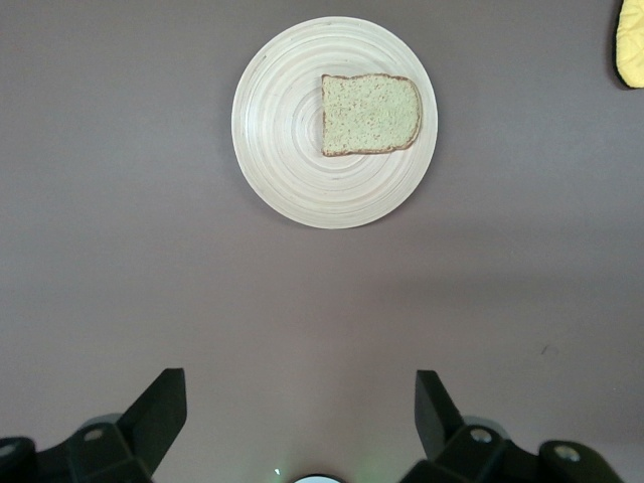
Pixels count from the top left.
The estimated width of the bread at column 372, row 115 is 14.2 centimeters.
